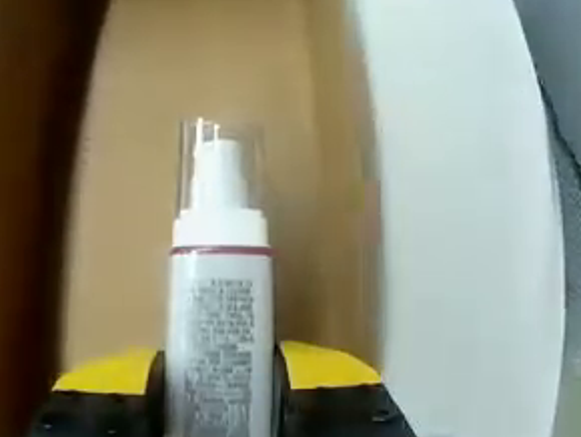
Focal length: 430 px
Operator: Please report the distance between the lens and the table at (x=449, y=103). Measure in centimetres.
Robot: about 23.3 cm
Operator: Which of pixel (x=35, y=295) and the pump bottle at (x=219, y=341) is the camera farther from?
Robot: pixel (x=35, y=295)
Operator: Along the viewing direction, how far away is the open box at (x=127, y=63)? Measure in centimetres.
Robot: about 22.1 cm
